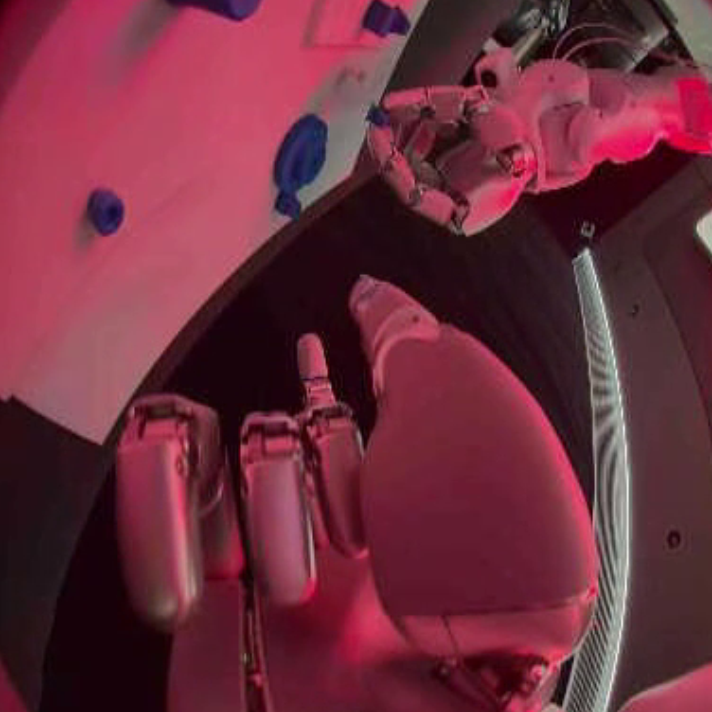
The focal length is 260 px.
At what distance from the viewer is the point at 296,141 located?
0.180m

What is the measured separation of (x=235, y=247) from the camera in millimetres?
214

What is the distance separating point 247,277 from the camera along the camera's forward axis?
29.5 centimetres

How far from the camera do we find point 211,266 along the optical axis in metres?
0.196

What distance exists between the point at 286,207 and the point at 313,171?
37 mm

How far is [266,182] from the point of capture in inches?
7.78

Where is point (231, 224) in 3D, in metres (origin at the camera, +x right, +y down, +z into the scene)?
(-0.103, -0.088, 0.191)

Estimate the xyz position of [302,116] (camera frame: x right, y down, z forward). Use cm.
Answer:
(-4.8, -15.9, 17.8)

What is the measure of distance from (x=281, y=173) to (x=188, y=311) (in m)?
0.121

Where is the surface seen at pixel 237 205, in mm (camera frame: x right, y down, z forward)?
(-95, -97, 183)

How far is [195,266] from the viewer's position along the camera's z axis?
0.177 meters

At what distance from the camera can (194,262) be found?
0.172 meters

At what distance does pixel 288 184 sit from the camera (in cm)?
20.8

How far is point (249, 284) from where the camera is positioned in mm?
297
